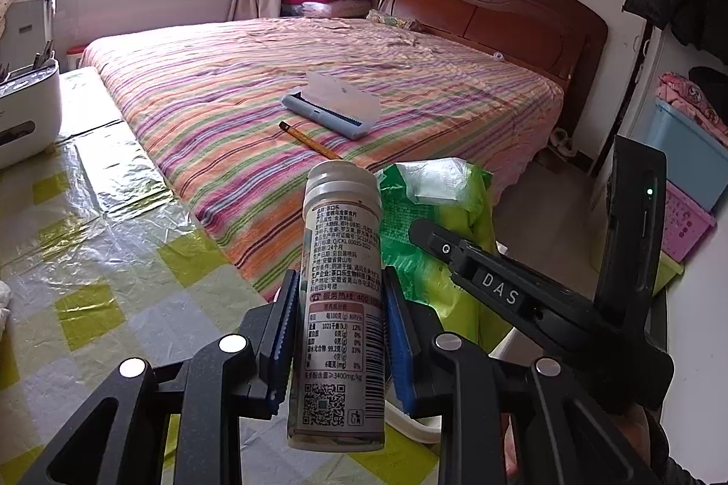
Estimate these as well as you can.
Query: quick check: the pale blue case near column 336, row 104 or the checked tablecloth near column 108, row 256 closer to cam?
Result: The checked tablecloth.
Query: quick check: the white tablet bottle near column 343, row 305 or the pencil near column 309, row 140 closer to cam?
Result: The white tablet bottle.
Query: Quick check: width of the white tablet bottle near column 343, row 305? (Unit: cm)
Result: Roughly 2.5 cm.
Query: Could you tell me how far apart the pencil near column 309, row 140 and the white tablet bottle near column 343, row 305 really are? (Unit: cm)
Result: Roughly 37.6 cm.
